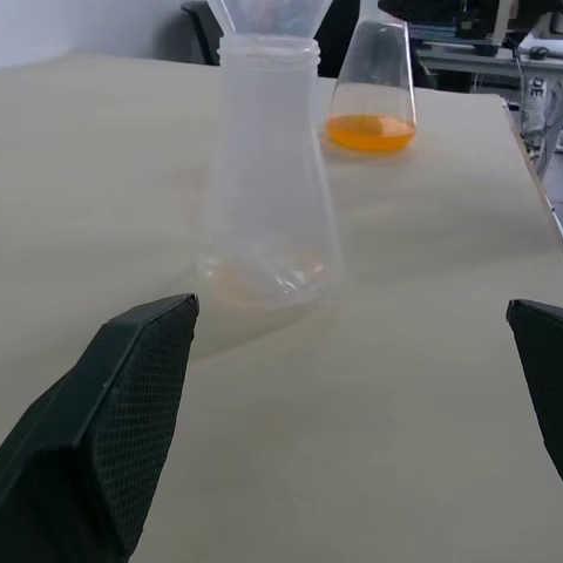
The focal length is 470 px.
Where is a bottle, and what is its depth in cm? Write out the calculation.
Location: (372, 108)
Opposite edges: (337, 81), (412, 81)
Size in pixels = 412 - 337 = 75 px
Physical size: about 6.9 cm
Depth = focal length * physical size / size in pixels = 470 * 6.9 / 75 = 43.2 cm
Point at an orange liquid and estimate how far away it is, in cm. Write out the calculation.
Location: (372, 134)
Opposite edges: (327, 133), (414, 133)
Size in pixels = 414 - 327 = 87 px
Physical size: about 8.5 cm
Depth = focal length * physical size / size in pixels = 470 * 8.5 / 87 = 45.9 cm
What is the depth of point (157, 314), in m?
0.081
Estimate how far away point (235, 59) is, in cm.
18.6
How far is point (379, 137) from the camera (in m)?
0.438
